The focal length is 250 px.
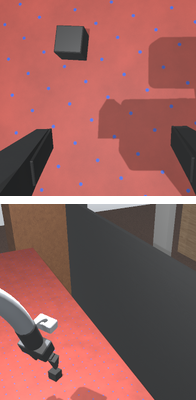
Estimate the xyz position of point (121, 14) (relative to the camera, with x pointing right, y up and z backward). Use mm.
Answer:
(31, 110, -326)

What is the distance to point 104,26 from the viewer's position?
12.88 inches

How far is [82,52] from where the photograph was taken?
299mm

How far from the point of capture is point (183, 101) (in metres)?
0.298

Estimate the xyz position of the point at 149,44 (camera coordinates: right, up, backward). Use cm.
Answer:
(6.7, 6.8, -31.4)

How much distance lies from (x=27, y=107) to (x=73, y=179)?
110 millimetres

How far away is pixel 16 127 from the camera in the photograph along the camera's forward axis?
32.9 centimetres

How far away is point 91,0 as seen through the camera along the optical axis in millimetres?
335

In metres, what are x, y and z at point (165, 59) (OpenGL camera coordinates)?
(0.085, 0.049, -0.308)

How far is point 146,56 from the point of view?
31.3cm

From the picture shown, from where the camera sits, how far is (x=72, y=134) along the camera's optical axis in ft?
1.034

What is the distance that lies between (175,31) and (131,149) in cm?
16.0

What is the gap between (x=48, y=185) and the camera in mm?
312

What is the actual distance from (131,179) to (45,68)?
0.181 meters

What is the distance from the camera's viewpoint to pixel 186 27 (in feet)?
1.015
